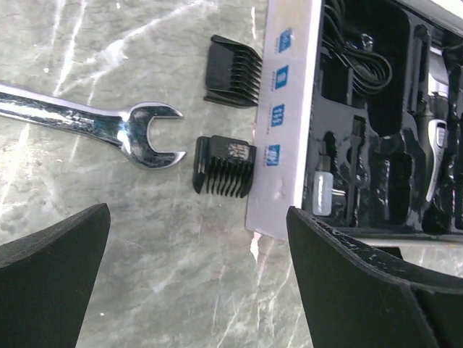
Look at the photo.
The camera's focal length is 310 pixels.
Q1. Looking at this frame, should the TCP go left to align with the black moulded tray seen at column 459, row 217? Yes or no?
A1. No

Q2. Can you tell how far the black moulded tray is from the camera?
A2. 29.7 cm

